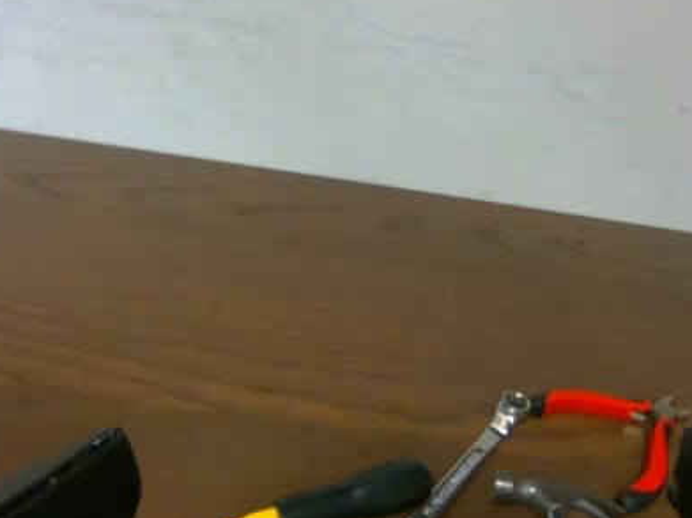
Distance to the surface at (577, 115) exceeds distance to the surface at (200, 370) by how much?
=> Roughly 0.203 m.
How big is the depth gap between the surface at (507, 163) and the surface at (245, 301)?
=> Roughly 0.170 m.
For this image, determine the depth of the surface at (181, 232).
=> Roughly 0.488 m.
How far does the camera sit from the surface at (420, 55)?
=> Roughly 0.546 m.
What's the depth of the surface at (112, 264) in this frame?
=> Roughly 0.440 m.
